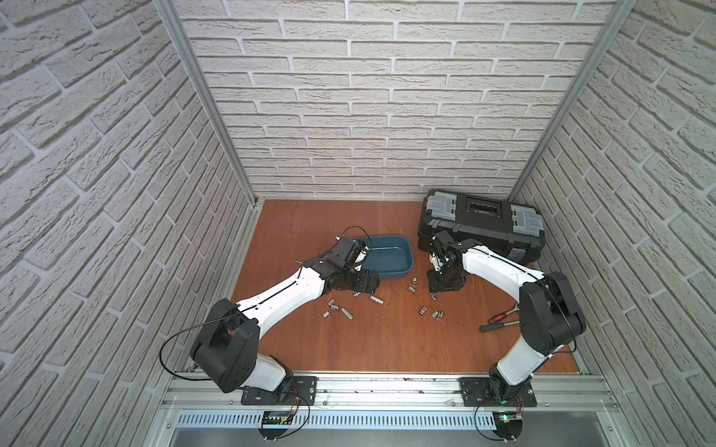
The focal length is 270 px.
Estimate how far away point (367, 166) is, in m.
1.132
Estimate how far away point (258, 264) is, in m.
1.022
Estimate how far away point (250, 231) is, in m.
1.140
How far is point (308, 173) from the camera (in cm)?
116.0
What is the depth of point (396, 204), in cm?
122.3
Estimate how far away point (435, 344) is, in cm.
84.7
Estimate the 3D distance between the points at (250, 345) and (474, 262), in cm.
48.9
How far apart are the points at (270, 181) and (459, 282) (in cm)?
88.4
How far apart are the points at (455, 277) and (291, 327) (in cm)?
53.8
